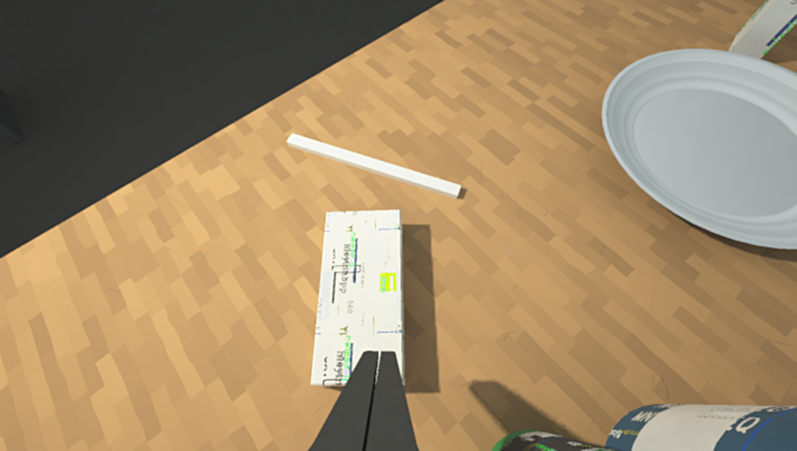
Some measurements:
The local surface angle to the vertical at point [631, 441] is 0 degrees.
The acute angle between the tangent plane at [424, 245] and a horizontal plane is 0 degrees.
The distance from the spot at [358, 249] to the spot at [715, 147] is 10 inches.
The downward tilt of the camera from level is 63 degrees.
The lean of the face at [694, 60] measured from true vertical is 59 degrees.
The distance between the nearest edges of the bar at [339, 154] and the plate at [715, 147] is 4 inches.
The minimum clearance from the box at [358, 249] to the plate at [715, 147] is 6 inches.
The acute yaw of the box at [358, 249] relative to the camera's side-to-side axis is 89 degrees.
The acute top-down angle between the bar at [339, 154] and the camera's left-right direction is 22 degrees.
